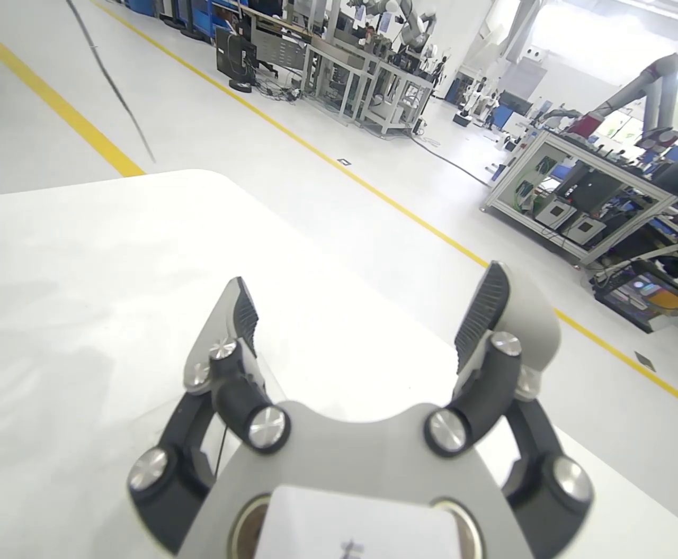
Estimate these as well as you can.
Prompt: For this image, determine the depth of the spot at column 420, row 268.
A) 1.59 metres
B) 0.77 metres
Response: A

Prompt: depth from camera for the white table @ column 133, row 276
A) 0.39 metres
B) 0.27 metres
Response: B

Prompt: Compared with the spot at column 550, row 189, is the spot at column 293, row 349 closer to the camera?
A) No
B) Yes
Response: B

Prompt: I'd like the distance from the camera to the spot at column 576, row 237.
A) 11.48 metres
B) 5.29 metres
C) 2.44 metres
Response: C

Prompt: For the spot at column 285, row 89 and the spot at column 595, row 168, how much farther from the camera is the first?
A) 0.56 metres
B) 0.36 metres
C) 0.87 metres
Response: C

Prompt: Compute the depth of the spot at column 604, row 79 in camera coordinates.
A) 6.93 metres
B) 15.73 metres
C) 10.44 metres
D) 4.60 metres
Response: D

